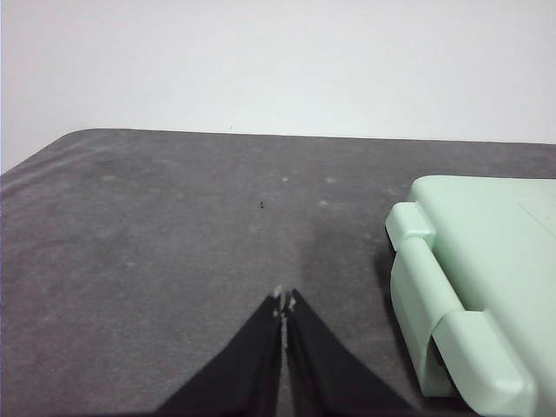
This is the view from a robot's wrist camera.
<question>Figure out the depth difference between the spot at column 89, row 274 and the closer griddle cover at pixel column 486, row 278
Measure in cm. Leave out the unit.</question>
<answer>12.5</answer>
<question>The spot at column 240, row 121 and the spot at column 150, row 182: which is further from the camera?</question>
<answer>spot at column 240, row 121</answer>
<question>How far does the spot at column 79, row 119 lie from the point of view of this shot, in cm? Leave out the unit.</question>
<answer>69.4</answer>
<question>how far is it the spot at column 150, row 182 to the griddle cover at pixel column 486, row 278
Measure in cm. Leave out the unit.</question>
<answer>42.1</answer>
